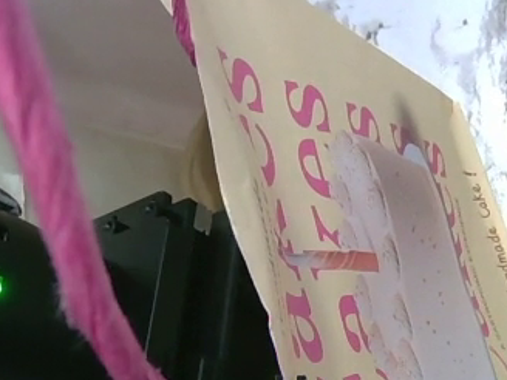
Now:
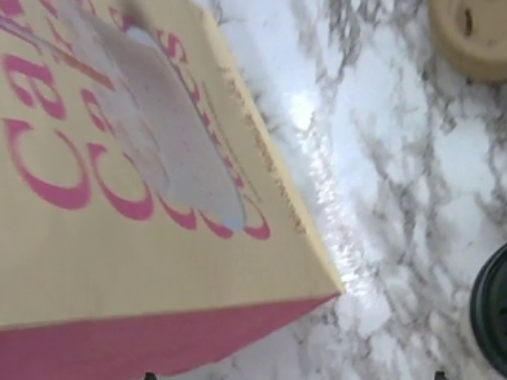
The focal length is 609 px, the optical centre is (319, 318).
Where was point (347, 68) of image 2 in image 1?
out of view
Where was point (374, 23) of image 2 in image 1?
out of view
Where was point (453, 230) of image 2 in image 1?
out of view
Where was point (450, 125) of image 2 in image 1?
out of view
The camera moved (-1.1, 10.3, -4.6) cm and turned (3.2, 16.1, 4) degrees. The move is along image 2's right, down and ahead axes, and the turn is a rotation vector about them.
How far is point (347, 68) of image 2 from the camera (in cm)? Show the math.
Same point in image 1: out of view, so can't triangulate
Depth by eye ≈ 45.5 cm
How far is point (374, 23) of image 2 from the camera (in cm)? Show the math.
Same point in image 1: out of view, so can't triangulate
Depth by eye ≈ 45.8 cm
